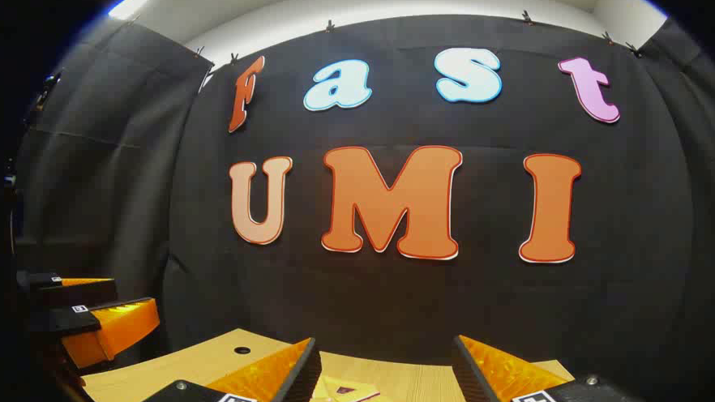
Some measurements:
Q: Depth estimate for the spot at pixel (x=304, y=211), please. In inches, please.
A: Around 28.3 inches.
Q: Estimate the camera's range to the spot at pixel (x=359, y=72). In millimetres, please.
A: Around 679 millimetres.
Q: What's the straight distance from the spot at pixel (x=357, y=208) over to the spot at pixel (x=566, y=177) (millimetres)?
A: Around 537 millimetres.
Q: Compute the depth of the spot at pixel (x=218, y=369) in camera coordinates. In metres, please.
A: Around 0.473 metres.
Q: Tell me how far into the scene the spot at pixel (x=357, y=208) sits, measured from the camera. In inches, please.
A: Around 25.9 inches.
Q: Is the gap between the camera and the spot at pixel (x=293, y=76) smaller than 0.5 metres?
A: No.
